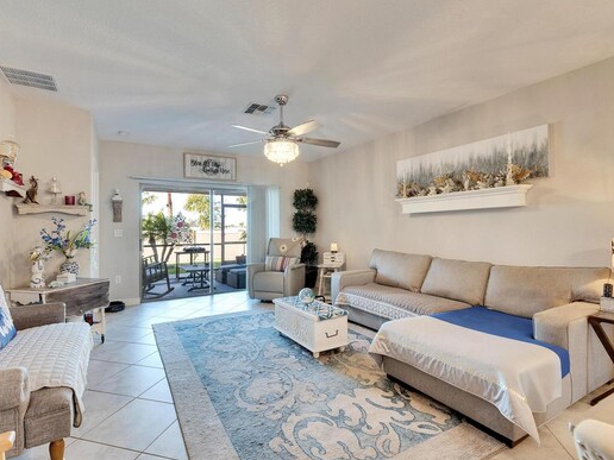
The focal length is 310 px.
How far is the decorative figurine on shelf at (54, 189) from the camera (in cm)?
342.6
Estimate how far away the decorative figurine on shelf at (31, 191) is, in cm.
329.3
